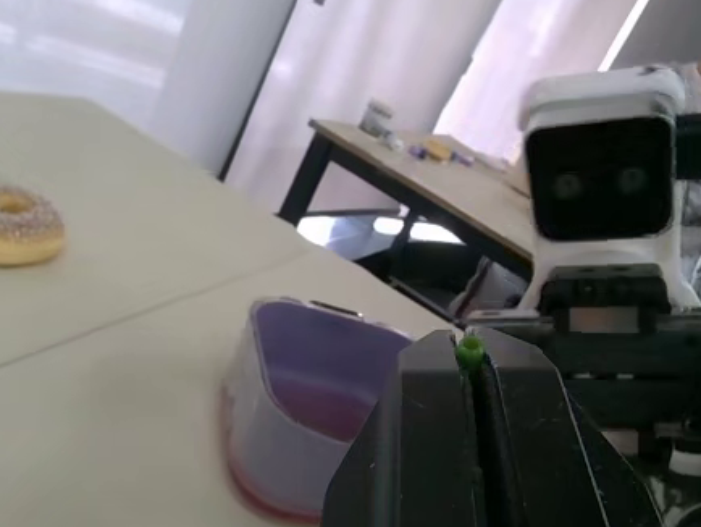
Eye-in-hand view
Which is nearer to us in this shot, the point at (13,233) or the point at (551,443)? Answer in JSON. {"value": "point at (551,443)"}
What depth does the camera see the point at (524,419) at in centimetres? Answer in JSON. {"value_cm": 6.6}
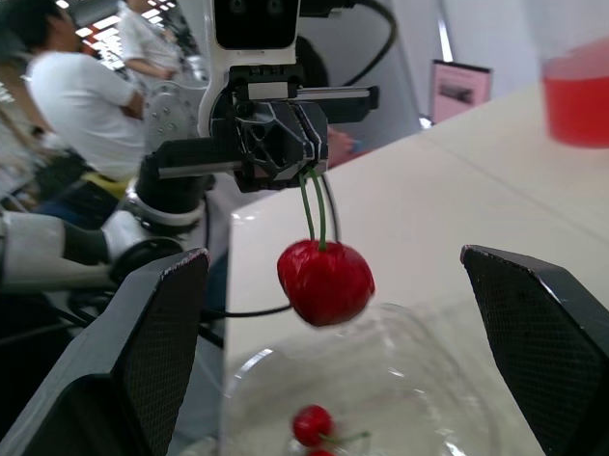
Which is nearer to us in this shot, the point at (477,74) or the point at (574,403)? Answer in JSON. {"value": "point at (574,403)"}
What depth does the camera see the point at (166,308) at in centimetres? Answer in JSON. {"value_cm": 7.3}
